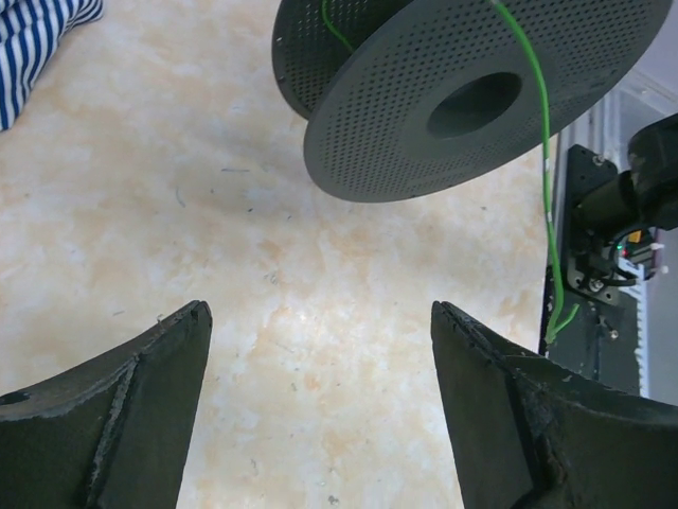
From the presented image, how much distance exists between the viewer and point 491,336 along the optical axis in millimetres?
115

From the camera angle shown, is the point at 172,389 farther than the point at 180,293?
No

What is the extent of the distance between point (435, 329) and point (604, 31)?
18.2 centimetres

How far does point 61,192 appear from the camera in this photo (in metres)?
0.34

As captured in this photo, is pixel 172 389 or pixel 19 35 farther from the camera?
pixel 19 35

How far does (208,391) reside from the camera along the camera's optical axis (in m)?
0.33

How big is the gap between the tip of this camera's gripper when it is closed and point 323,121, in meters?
0.10

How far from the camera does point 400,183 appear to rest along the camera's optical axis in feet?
0.99

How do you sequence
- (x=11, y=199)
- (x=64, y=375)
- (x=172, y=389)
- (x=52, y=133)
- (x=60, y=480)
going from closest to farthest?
1. (x=60, y=480)
2. (x=64, y=375)
3. (x=172, y=389)
4. (x=11, y=199)
5. (x=52, y=133)

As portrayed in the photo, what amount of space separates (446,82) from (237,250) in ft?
0.72

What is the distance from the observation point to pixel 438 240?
1.483ft

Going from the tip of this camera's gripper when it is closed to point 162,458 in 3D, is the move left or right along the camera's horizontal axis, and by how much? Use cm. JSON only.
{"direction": "left", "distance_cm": 3.4}

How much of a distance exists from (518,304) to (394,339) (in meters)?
0.15

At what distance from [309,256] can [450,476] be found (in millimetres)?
214

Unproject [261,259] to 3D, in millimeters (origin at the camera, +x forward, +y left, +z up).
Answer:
(377, 65, -4)

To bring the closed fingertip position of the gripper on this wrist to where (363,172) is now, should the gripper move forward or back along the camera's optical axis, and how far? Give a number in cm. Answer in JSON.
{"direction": "forward", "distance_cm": 12.1}

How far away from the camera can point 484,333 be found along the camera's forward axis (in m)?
0.12

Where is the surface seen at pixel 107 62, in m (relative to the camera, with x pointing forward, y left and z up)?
(0.386, 0.201, 0.167)

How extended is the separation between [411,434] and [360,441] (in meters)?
0.04

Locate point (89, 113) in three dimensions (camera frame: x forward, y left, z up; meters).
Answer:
(0.364, 0.204, 0.115)

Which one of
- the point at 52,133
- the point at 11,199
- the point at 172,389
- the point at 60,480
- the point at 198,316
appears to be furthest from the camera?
the point at 52,133

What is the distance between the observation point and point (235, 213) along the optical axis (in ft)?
1.25

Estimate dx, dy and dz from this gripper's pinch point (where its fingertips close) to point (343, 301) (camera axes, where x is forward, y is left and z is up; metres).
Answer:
(0.242, -0.010, -0.021)

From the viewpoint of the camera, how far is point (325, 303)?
385 millimetres

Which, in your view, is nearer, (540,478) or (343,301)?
(540,478)

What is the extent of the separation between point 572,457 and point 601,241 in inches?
20.36

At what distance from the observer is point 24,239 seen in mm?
314
